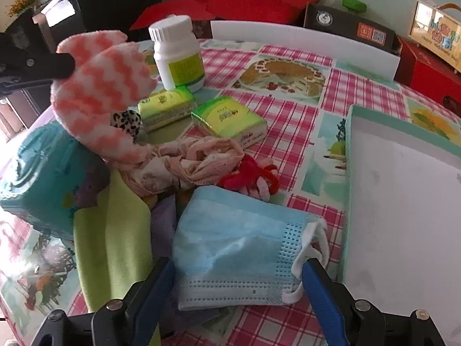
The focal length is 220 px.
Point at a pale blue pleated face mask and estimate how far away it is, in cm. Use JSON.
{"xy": [239, 250], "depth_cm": 11.6}
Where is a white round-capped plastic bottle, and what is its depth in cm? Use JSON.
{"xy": [177, 48], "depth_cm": 20.4}
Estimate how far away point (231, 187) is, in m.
0.149
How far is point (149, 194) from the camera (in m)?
0.157
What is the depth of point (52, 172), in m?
0.103
